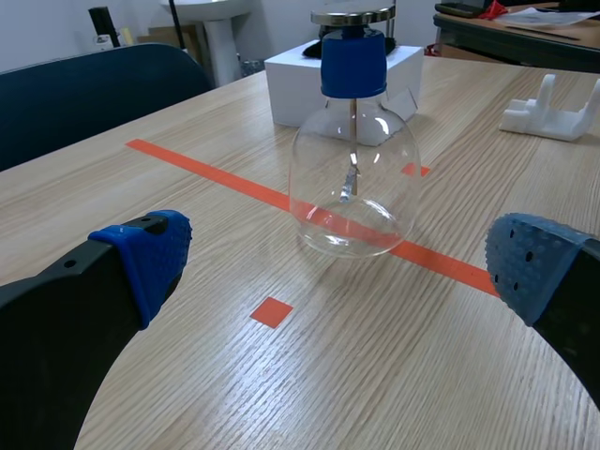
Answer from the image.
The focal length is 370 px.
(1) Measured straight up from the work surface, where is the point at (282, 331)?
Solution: 0.0 cm
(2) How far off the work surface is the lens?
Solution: 18.2 cm
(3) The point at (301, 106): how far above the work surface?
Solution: 2.8 cm
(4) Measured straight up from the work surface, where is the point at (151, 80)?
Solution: 2.3 cm
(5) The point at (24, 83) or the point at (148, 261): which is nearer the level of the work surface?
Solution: The point at (24, 83)
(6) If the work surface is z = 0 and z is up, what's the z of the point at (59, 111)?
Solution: 1.9 cm
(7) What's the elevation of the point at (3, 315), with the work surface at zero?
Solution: 14.1 cm
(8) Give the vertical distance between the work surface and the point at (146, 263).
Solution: 12.3 cm
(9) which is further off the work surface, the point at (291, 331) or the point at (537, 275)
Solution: The point at (537, 275)
